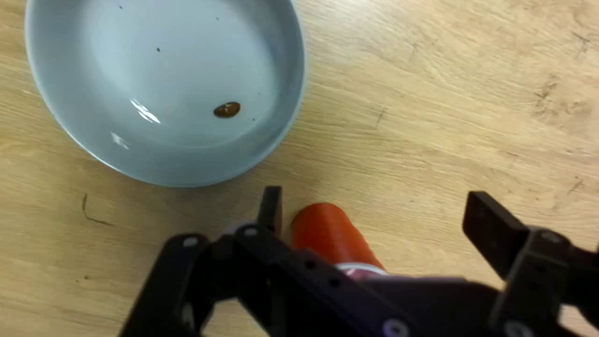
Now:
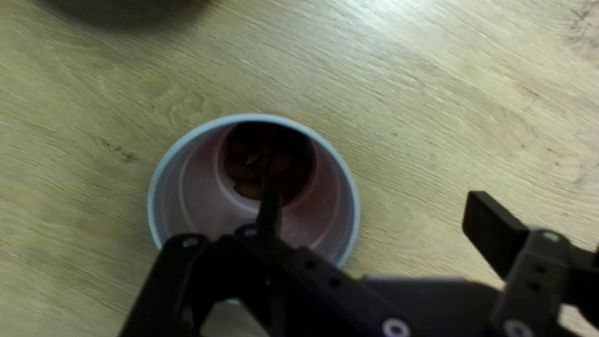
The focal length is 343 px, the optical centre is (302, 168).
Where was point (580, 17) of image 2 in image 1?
[542, 97]
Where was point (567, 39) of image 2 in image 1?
[534, 113]
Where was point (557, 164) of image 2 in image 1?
[537, 198]
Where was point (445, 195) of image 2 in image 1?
[455, 234]
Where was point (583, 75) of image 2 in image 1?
[549, 135]
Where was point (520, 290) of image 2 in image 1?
on the gripper
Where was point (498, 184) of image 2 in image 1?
hidden
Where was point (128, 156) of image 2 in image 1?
hidden
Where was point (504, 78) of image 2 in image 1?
[489, 149]
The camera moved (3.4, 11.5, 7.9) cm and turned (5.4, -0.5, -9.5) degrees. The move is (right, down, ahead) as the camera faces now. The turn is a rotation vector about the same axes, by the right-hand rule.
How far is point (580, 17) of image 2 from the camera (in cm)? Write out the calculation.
Match in image 1: (542, 97)
Lens distortion: small
With the camera's turn undone = (542, 97) rotated by (-5.4, 0.5, 9.5) degrees = (550, 170)
Parallax in y = 170 − 17 = 153 px
Pixels from centre = 170 − 168 = 2 px
Depth = (focal length × move down − pixels from centre × move ahead) ÷ parallax = (343 × 11.5 − 2 × 7.9) ÷ 153 = (3944.5 − 15.8) ÷ 153 = 3928.7 ÷ 153 = 25.7 cm
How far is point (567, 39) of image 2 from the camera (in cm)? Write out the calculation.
Match in image 1: (534, 113)
Lens distortion: small
With the camera's turn undone = (534, 113) rotated by (-5.4, 0.5, 9.5) degrees = (540, 185)
Parallax in y = 185 − 39 = 146 px
Pixels from centre = 185 − 168 = 17 px
Depth = (focal length × move down − pixels from centre × move ahead) ÷ parallax = (343 × 11.5 − 17 × 7.9) ÷ 146 = (3944.5 − 134.3) ÷ 146 = 3810.2 ÷ 146 = 26.1 cm
